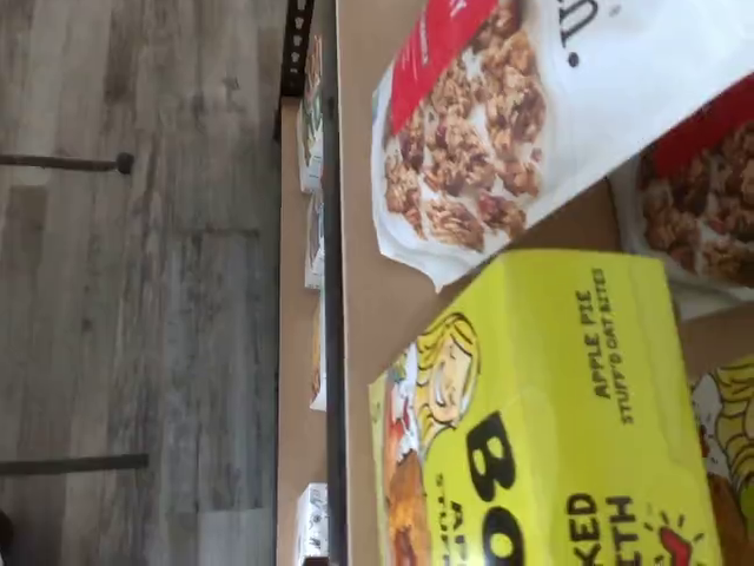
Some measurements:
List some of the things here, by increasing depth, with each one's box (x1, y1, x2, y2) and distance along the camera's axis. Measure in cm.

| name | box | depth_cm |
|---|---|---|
| yellow snack box | [370, 251, 721, 566] | 17.0 |
| white granola bag | [371, 0, 754, 288] | 25.3 |
| white granola bag | [610, 74, 754, 318] | 32.5 |
| small white box | [295, 483, 329, 566] | 75.2 |
| small white box | [305, 191, 325, 289] | 94.6 |
| small white box | [297, 35, 323, 192] | 97.3 |

